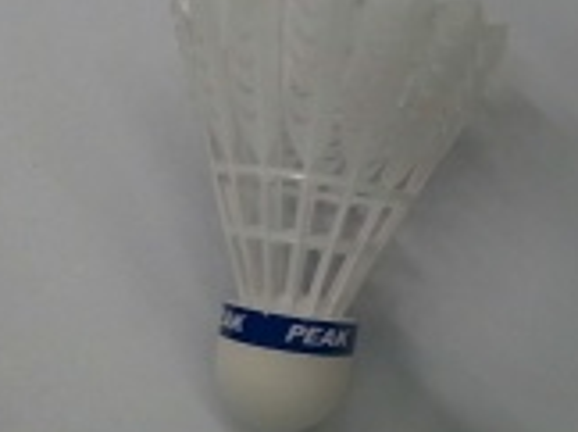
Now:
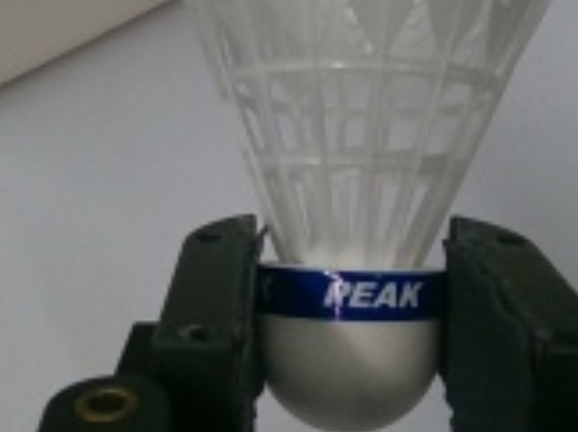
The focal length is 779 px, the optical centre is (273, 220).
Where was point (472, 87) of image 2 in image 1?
moved
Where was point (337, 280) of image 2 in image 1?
moved
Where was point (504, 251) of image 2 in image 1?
on the gripper
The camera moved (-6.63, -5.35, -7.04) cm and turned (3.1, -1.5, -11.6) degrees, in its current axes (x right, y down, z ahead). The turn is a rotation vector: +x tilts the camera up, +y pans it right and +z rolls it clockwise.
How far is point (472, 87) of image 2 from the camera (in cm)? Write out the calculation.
In image 1: it moved, so can't triangulate
Depth by eye: about 8.4 cm
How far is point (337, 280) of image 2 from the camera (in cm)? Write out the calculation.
In image 1: it moved, so can't triangulate
Depth by eye: about 8.9 cm
